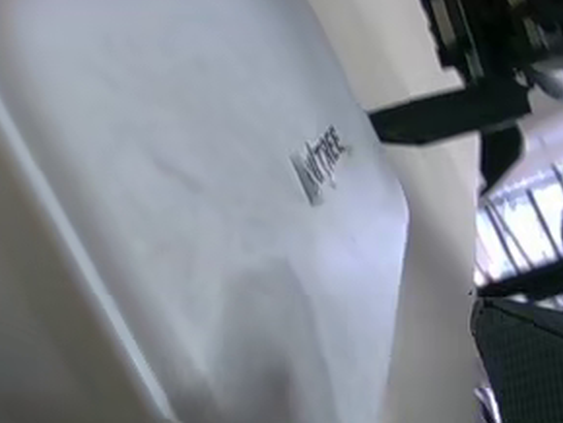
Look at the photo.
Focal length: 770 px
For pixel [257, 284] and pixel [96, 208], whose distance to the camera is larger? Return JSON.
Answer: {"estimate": "pixel [257, 284]"}
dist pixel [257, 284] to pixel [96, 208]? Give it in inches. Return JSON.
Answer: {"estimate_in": 1.3}
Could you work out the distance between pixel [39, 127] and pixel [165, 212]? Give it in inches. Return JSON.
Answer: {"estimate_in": 0.7}
